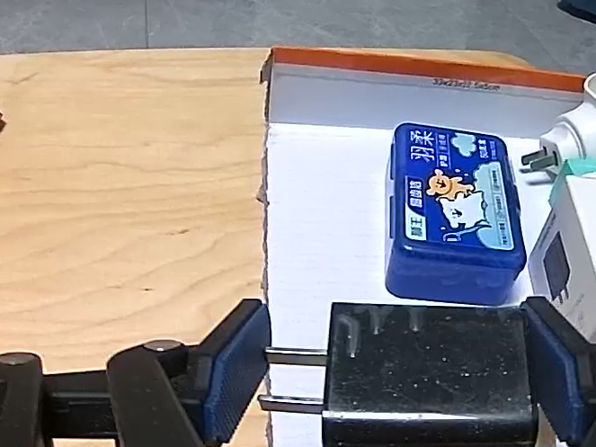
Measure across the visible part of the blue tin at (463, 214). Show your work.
True span: about 6.0 cm
Endpoints: (388, 212), (519, 216)
Apparent span = sqrt((519 - 388)^2 + (216 - 212)^2) = 131 px
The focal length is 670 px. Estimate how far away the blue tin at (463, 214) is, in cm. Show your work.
Distance = focal length * true span / apparent span = 670 * 6.0 / 131 = 30.7 cm
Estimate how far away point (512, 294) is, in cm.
30.4
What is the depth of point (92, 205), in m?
0.303
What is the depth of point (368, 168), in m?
0.357
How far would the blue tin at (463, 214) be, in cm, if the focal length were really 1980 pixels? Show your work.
Distance = focal length * true span / apparent span = 1980 * 6.0 / 131 = 90.7 cm
